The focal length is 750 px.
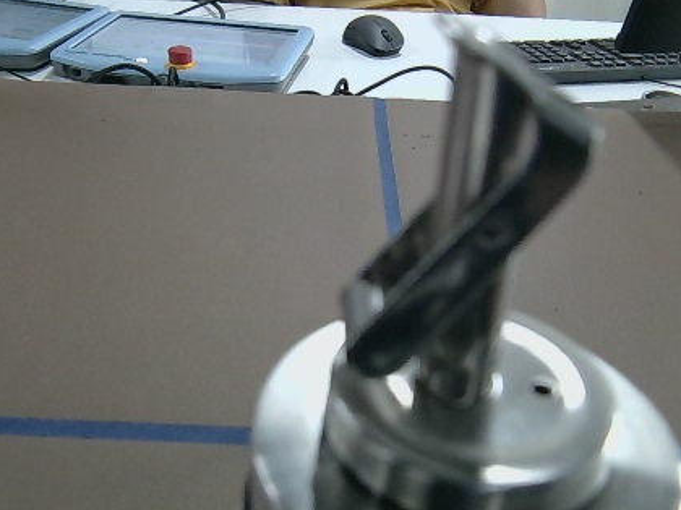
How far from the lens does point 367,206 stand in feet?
1.602

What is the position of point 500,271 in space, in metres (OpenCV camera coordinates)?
(0.025, 0.003, 0.117)

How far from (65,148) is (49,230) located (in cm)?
11.6

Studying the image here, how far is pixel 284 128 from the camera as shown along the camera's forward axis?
58.8cm

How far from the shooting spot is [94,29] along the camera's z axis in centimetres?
100.4

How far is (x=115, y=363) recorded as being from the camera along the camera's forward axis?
34.2cm

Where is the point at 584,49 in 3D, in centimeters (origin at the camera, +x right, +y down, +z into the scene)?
(34.6, -29.2, 109.6)

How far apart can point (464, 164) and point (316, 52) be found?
0.993 m

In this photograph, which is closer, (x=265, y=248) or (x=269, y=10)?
(x=265, y=248)

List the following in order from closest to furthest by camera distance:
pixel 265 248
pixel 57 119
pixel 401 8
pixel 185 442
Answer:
pixel 185 442
pixel 265 248
pixel 57 119
pixel 401 8

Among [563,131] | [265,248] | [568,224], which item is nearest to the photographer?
[563,131]

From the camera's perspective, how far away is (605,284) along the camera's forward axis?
0.429m

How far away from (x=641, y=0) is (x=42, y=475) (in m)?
0.695

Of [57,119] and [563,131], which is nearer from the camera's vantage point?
[563,131]

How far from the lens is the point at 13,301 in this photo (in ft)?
1.233

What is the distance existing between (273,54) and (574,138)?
90.3 centimetres

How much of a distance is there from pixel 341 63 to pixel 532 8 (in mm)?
556

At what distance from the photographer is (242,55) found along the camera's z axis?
3.123 ft

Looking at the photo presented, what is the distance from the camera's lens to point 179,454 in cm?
29.8

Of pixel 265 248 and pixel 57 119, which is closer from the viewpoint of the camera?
pixel 265 248

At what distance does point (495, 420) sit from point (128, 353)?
0.840 feet

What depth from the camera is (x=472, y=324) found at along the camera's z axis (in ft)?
0.406

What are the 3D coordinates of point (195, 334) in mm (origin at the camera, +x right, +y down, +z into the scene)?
(-71, 39, 364)
